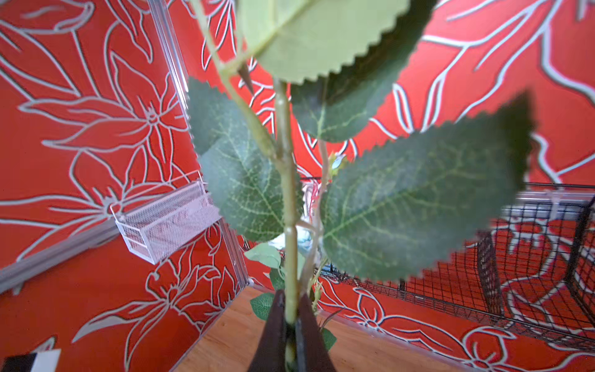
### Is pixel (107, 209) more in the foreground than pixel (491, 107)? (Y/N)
N.

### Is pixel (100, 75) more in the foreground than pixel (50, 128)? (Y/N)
N.

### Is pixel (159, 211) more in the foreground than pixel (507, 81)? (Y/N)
N.

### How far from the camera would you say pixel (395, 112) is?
38.3 centimetres or so.

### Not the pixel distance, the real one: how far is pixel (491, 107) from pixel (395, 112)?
Estimated: 13.1 centimetres.

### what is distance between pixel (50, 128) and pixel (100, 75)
Around 15.8 centimetres.

